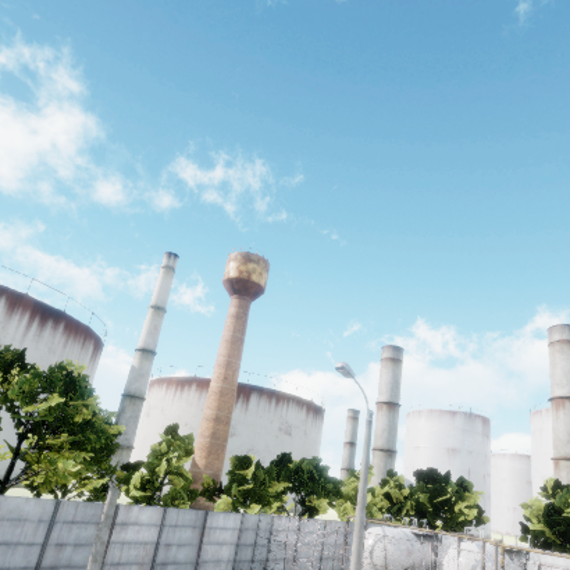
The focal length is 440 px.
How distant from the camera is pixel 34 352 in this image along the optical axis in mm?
78773

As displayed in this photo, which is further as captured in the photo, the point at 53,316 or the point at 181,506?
the point at 53,316

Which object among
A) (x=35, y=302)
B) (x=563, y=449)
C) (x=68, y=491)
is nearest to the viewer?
(x=68, y=491)

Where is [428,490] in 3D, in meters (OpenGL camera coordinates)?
(13.38, -19.19, -38.09)

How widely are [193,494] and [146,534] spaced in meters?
5.17

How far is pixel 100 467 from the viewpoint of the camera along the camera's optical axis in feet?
89.1

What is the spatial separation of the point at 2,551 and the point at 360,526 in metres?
15.0

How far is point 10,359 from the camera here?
22001 millimetres

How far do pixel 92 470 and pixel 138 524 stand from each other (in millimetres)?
7414

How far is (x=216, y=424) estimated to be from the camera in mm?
66274

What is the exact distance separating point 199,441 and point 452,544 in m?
43.2

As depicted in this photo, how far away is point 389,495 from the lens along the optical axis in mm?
44091

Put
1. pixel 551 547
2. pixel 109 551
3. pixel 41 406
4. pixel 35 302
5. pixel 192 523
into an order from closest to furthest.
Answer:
pixel 41 406, pixel 109 551, pixel 192 523, pixel 551 547, pixel 35 302

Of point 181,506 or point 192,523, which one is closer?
point 192,523

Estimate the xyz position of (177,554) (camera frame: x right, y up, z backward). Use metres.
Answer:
(-5.95, -15.14, -23.45)

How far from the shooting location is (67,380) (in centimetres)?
2223

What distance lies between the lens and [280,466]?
37.7m

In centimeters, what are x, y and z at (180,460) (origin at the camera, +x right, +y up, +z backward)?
(-689, -1194, -2883)

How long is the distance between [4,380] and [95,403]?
395 centimetres

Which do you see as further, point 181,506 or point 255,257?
point 255,257

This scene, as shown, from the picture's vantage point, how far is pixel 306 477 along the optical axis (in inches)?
1394

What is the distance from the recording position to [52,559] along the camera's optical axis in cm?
1921

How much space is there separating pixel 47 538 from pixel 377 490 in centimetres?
3433
